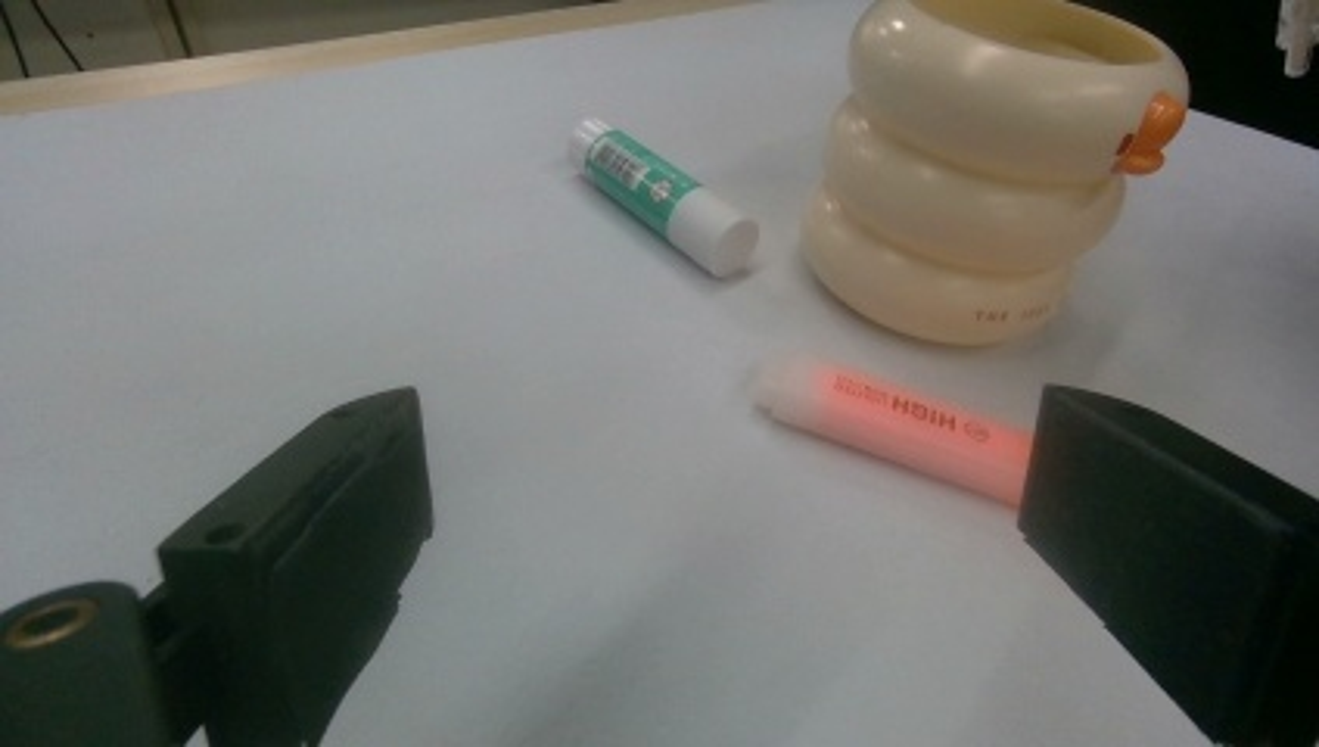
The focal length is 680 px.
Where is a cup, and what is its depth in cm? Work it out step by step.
Pixel: (981, 172)
Edge pixels: (831, 127), (1122, 206)
Apparent span = √((1122 − 831)² + (206 − 127)²) = 302 px
Real span ≈ 9.5 cm
Distance = focal length × real span / apparent span = 680 × 9.5 / 302 = 21.4 cm
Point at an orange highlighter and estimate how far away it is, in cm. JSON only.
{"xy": [894, 424], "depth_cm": 19.6}
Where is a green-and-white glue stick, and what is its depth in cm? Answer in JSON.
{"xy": [661, 194], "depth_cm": 26.2}
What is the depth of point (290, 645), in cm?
6.1
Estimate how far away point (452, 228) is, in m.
0.265
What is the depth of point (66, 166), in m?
0.265
